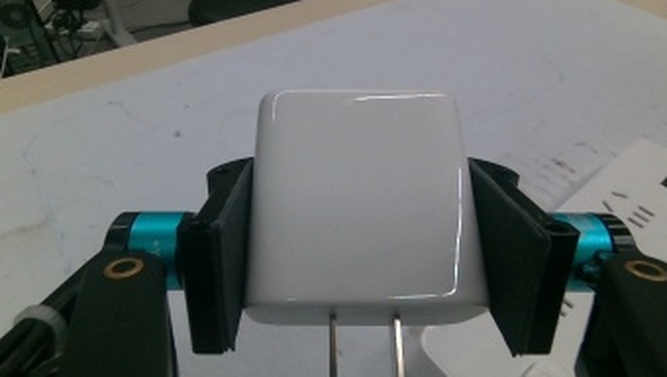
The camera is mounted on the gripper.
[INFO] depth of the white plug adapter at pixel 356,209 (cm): 8
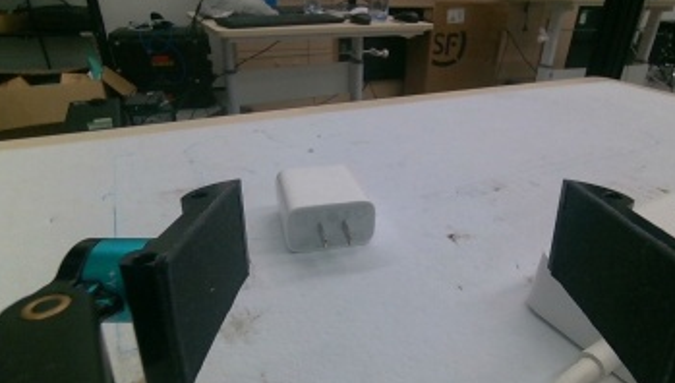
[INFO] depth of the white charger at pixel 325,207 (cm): 21
